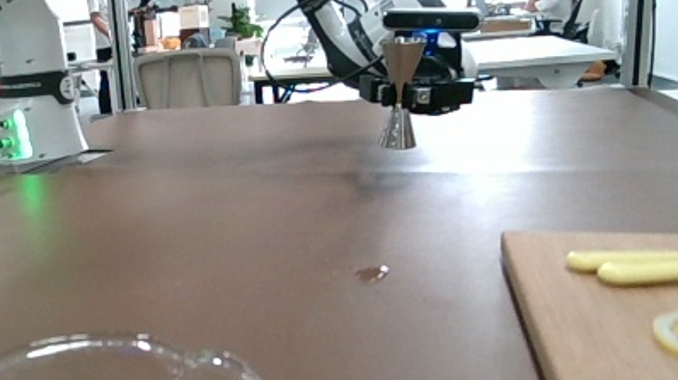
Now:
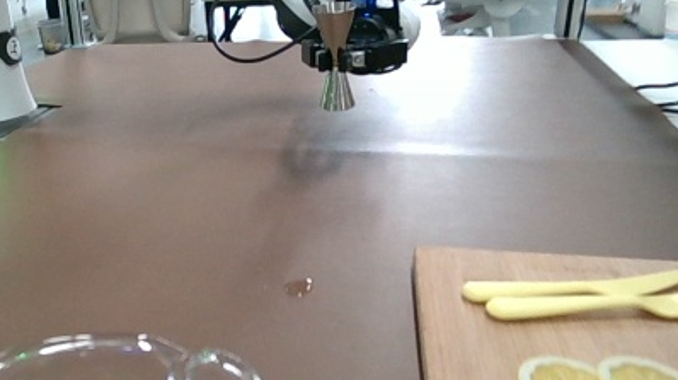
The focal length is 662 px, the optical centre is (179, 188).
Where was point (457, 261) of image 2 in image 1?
[553, 242]
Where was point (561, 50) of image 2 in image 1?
[632, 95]
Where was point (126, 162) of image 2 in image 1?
[179, 186]
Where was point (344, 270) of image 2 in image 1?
[423, 259]
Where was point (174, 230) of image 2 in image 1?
[231, 233]
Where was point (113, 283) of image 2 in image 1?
[165, 274]
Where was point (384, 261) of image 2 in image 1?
[467, 252]
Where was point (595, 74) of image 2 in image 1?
[674, 110]
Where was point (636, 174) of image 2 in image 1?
out of view
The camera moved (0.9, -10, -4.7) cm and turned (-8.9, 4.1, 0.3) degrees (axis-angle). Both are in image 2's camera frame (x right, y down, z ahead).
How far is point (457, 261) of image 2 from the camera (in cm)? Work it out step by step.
Match in image 1: (553, 242)
Lens distortion: small
With the camera's turn undone = (553, 242) rotated by (8.9, -4.1, -0.3) degrees = (493, 137)
Parallax in y = 137 − 261 = -124 px
Pixels from centre = 137 − 188 = -51 px
Depth = (focal length × move down − pixels from centre × move ahead) / parallax = (662 × (-10) − (-51) × (-4.7)) / (-124) = (-6620 − 239.7) / (-124) = -6859.7 / (-124) = 55.3 cm
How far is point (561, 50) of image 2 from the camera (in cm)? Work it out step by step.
Match in image 1: (632, 95)
Lens distortion: small
With the camera's turn undone = (632, 95) rotated by (8.9, -4.1, -0.3) degrees = (579, -9)
Parallax in y = -9 − 50 = -59 px
Pixels from centre = -9 − 188 = -197 px
Depth = (focal length × move down − pixels from centre × move ahead) / parallax = (662 × (-10) − (-197) × (-4.7)) / (-59) = (-6620 − 925.9) / (-59) = -7545.9 / (-59) = 127.9 cm
